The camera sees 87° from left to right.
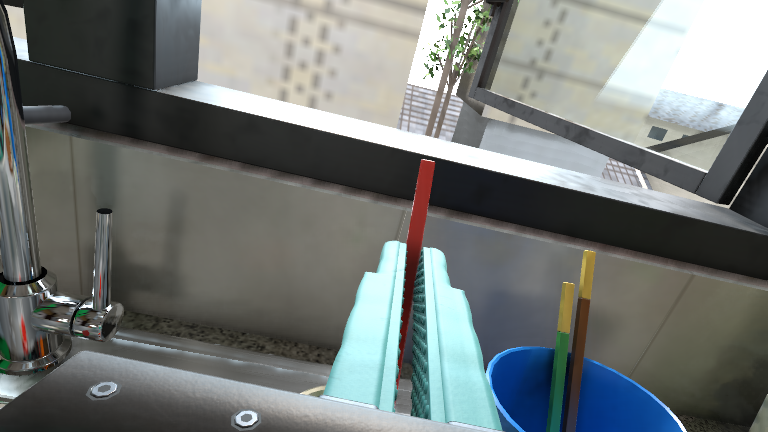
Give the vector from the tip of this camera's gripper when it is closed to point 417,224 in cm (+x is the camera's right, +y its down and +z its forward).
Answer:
(0.4, -2.1, 1.0)

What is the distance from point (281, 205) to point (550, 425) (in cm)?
29.2

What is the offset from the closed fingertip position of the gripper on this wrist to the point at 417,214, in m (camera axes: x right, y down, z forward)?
(0.004, -0.026, 0.012)

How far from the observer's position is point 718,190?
0.504 m

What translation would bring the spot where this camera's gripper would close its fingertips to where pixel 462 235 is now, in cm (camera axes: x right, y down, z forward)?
(6.3, -0.7, 19.4)

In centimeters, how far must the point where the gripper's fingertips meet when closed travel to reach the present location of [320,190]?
20.0

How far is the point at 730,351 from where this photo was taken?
18.00 inches

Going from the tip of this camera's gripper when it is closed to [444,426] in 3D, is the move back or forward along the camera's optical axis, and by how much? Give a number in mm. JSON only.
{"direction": "back", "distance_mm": 134}

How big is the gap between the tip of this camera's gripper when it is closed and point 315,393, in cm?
16.9

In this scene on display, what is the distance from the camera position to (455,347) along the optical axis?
117mm

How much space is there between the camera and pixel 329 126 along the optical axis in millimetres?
410

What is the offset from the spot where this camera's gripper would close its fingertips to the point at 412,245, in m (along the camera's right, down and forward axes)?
(0.001, -0.010, 0.006)

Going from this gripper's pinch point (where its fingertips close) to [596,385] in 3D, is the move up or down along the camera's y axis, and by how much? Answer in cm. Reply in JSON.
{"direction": "down", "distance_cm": 11.2}

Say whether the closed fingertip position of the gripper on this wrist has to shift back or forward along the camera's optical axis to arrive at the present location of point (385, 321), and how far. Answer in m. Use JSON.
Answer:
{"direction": "back", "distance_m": 0.082}

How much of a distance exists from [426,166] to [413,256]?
52 mm

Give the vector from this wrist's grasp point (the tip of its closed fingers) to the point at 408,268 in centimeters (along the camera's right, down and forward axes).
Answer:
(-0.1, 0.1, 0.2)

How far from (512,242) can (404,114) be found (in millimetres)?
16310

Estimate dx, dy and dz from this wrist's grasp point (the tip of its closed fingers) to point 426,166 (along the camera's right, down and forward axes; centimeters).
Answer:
(1.0, -5.3, 2.1)

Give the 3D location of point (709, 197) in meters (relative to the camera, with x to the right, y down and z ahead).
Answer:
(0.408, -0.023, 0.513)

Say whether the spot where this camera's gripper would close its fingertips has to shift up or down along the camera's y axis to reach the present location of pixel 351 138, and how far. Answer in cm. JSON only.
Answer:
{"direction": "up", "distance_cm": 10.0}
